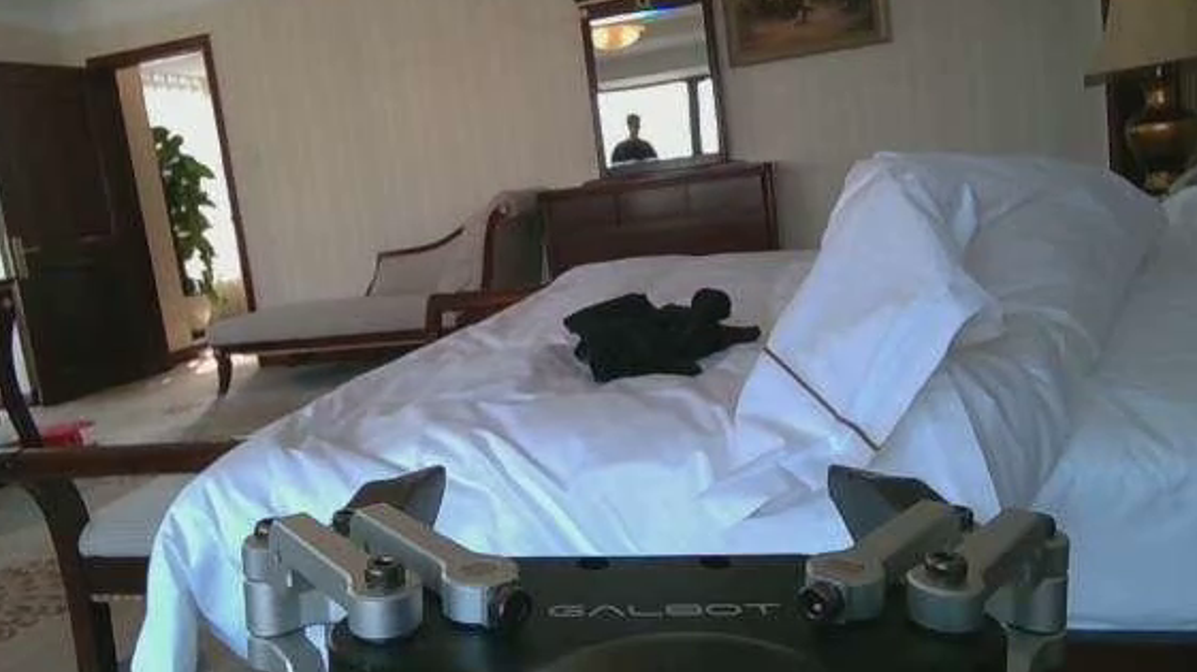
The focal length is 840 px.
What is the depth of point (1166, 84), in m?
2.73
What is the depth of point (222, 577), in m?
0.99
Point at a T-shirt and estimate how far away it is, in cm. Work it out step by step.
Pixel: (645, 338)
Endpoints: (576, 340), (759, 326)
Apparent size = √((759 − 576)² + (340 − 326)²) = 184 px
Real size ≈ 29.9 cm
Depth = focal length × real size ÷ apparent size = 840 × 29.9 ÷ 184 = 136.5 cm
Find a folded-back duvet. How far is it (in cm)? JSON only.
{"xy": [869, 325], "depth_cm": 80.6}
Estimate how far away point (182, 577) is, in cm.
100.1
